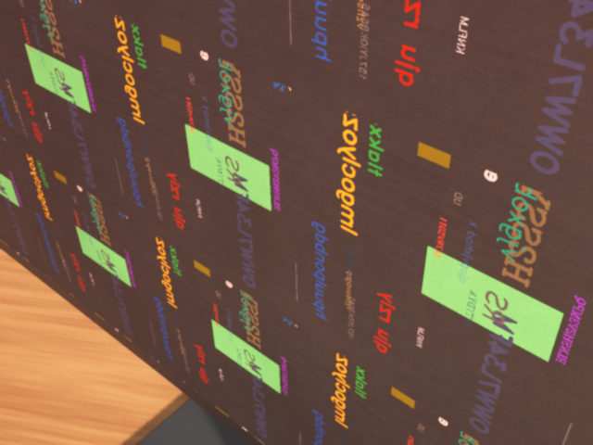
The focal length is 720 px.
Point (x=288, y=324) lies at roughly 24.9cm from the camera.
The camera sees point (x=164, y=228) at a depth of 27.6cm.
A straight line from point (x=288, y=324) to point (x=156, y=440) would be 21.2cm long.
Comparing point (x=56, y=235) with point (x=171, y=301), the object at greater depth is point (x=56, y=235).
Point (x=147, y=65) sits 22.7cm from the camera.
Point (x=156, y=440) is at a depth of 42.2cm.
